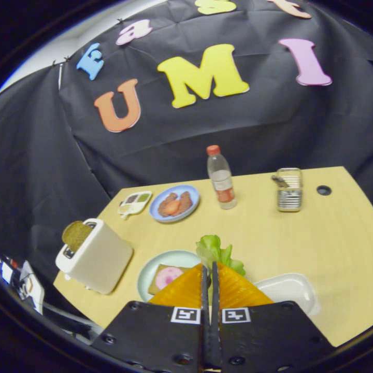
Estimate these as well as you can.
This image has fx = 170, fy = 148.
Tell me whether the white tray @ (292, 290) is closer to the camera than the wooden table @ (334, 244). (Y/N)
Y
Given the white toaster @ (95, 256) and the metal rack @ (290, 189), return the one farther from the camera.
metal rack
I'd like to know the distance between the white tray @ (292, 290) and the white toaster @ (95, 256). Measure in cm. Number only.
47.2
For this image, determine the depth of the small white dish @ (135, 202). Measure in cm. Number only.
75.7
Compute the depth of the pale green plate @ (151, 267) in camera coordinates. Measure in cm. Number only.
40.2
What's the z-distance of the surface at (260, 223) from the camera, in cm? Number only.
42.6
